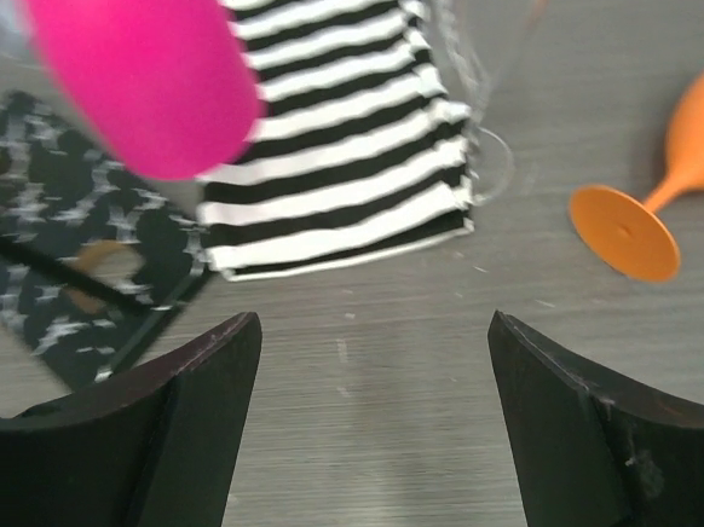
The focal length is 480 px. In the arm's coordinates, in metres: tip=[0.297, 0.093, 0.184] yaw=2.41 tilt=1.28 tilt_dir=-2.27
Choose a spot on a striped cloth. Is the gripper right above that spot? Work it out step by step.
Striped cloth: pixel (351, 177)
Where the gripper would land: (408, 398)
Error right in the picture: about -0.037 m
Error up in the picture: about 0.160 m
Picture right, in the arm's axes = (cos(yaw), sin(yaw)) = (cos(2.41), sin(2.41)) = (-0.744, 0.668)
Picture up, in the arm's axes = (-sin(yaw), cos(yaw)) = (-0.668, -0.744)
Move = error right * picture right + error up * picture up = -0.037 * (-0.744, 0.668) + 0.160 * (-0.668, -0.744) = (-0.079, -0.144) m
Goal = tip + move = (0.297, 0.093) + (-0.079, -0.144) = (0.218, -0.051) m
Distance to move = sqrt((-0.079)^2 + (-0.144)^2) = 0.164 m
Lined up (within 0.02 m)? 0.164 >= 0.02, so no
